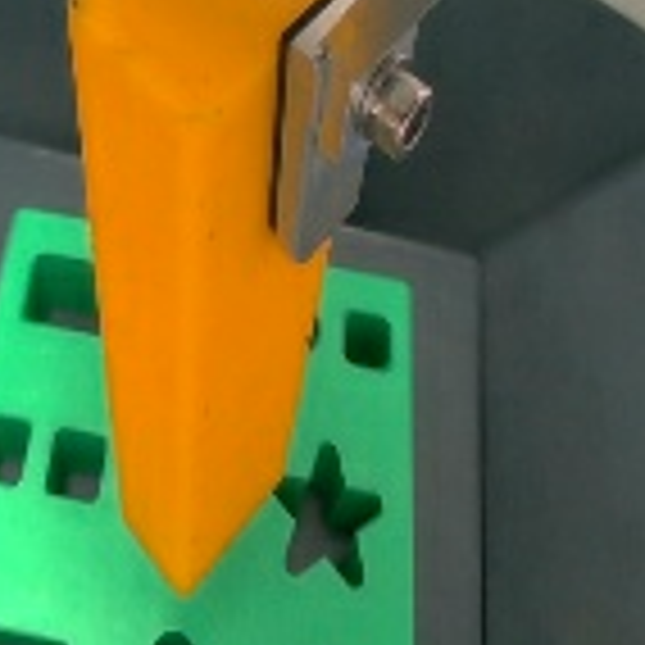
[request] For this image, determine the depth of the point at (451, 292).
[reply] 48.4 cm
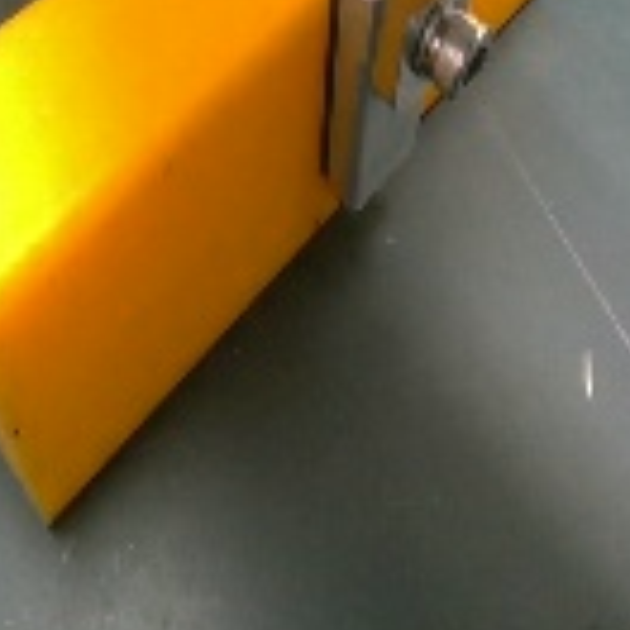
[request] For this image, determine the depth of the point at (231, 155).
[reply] 12.5 cm
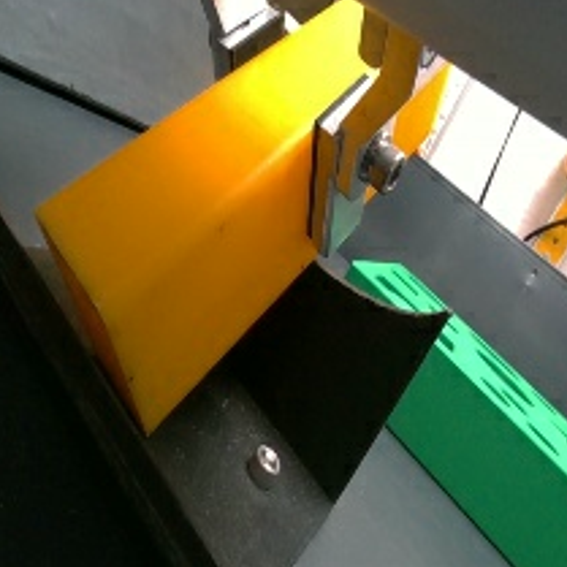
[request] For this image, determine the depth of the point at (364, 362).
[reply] 15.4 cm
